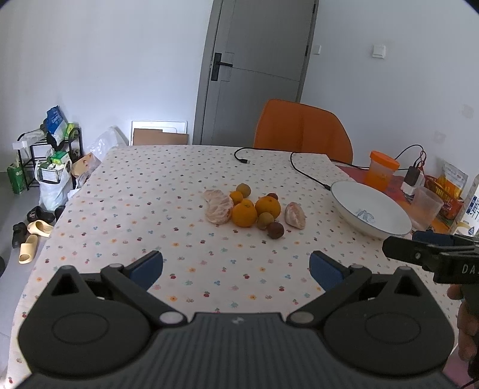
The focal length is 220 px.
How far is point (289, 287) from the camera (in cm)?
24.8
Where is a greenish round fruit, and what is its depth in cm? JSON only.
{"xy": [243, 189], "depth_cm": 40.6}
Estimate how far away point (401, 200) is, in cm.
56.3
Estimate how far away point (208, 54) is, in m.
1.39
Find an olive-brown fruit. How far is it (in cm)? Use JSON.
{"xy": [264, 220], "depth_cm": 32.9}
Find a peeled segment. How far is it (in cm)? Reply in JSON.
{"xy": [294, 215], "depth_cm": 35.5}
